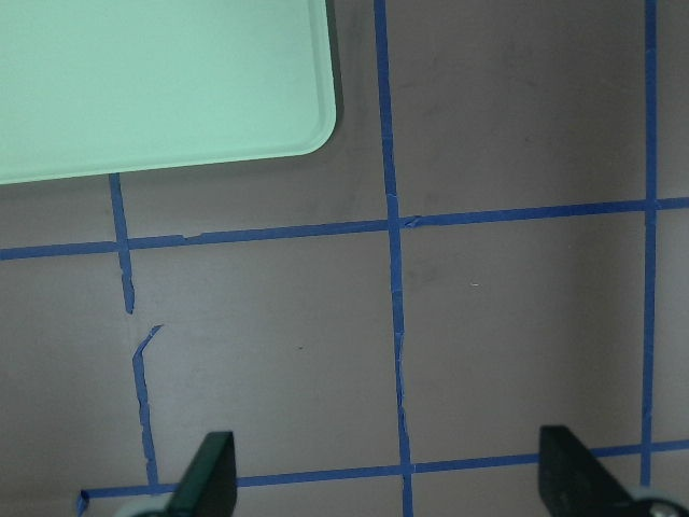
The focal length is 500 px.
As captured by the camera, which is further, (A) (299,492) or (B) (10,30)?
(A) (299,492)

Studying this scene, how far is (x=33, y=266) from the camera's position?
0.447 meters

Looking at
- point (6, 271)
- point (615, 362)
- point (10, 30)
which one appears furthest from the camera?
point (615, 362)

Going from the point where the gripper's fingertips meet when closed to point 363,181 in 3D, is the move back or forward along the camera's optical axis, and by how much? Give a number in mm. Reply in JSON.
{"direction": "forward", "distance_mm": 287}

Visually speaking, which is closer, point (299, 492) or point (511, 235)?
point (511, 235)

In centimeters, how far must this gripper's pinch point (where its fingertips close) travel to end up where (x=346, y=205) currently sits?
30.9

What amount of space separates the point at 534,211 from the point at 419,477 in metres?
0.280

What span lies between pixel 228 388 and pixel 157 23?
1.074 ft

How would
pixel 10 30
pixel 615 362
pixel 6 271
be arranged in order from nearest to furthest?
pixel 10 30
pixel 6 271
pixel 615 362

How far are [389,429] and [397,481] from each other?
5.7cm

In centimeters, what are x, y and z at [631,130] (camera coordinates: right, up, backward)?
(25.7, 11.6, -44.9)

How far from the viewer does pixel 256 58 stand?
0.426 meters

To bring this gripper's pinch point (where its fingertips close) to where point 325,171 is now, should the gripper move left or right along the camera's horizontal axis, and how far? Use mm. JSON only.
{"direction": "left", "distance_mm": 30}

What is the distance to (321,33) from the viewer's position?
424mm

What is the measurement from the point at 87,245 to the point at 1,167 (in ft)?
0.316

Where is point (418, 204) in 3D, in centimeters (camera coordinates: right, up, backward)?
(6.5, 5.1, -45.2)

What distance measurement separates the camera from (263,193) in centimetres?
44.5

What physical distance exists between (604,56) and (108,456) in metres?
0.585

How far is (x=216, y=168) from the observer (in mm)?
440

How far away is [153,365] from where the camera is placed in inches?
18.31

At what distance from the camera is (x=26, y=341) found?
45.7 cm

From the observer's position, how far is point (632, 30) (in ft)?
1.428

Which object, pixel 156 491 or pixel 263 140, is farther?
pixel 156 491

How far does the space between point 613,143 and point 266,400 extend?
1.301ft

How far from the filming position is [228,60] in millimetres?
426

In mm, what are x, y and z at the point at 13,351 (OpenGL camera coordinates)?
(-306, -84, -458)

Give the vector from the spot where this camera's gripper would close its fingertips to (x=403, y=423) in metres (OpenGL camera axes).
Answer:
(0.043, -0.100, -0.323)
